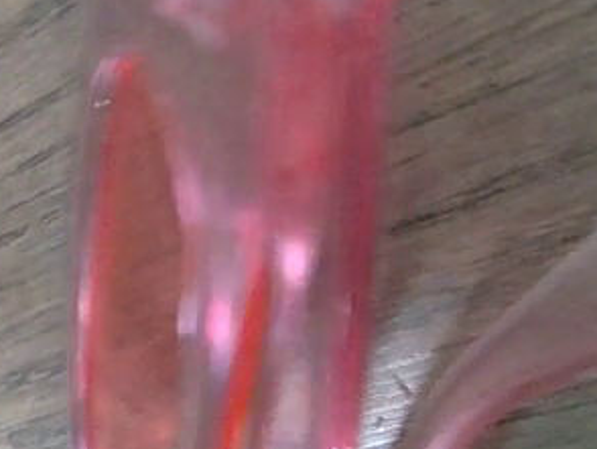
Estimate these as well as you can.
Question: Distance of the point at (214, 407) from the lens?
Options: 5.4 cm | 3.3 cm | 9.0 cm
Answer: 9.0 cm

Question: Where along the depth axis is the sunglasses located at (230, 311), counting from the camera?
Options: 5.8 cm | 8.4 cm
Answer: 8.4 cm

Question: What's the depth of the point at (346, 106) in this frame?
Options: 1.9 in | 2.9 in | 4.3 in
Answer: 2.9 in

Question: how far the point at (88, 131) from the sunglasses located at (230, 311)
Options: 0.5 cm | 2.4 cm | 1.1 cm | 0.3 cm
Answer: 2.4 cm

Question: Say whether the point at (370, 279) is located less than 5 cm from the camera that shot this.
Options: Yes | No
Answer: No

